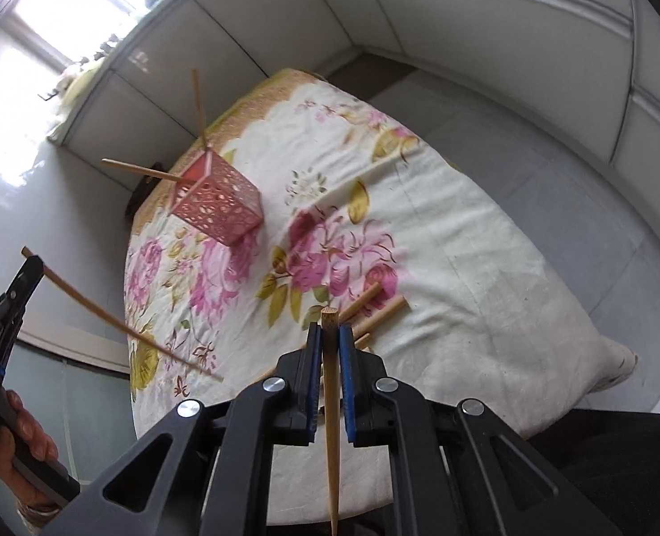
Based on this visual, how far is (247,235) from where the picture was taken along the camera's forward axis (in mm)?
345

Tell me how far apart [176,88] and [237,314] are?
1.038 m

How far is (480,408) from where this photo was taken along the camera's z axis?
2.57 inches

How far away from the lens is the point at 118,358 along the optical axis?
47.3cm

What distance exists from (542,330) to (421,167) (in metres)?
0.182

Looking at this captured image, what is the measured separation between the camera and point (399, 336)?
0.201 m

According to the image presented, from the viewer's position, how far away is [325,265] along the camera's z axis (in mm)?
263

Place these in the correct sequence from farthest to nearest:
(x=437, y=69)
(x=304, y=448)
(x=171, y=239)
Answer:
(x=437, y=69) > (x=171, y=239) > (x=304, y=448)

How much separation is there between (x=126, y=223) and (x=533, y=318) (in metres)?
1.238

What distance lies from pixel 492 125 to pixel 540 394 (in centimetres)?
69.8

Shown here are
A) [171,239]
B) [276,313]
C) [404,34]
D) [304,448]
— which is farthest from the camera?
[404,34]

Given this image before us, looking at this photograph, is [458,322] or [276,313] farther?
[276,313]

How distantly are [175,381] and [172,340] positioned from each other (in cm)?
6.3

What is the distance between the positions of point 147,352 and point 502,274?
1.628 ft

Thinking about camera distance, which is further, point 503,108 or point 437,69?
point 437,69

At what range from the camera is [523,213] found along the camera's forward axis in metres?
0.462

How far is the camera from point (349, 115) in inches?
13.37

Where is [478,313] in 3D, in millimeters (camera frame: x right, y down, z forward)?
(105, 32, 174)

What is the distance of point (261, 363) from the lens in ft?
0.842

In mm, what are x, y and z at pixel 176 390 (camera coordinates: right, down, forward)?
(-208, 166, 307)

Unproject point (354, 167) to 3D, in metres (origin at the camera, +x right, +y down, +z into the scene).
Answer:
(0.028, -0.112, 0.292)

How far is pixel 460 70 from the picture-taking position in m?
0.562

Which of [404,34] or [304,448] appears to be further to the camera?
[404,34]
